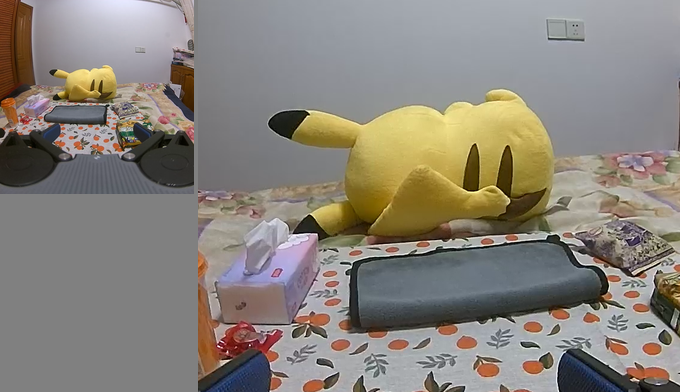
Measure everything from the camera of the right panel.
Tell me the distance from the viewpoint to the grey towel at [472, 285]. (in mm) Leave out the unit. 513
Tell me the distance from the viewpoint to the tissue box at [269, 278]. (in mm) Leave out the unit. 464
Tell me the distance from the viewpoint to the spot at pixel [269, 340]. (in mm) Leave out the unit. 430
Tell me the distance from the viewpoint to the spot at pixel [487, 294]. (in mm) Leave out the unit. 483
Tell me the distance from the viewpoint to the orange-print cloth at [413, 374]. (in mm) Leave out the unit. 381
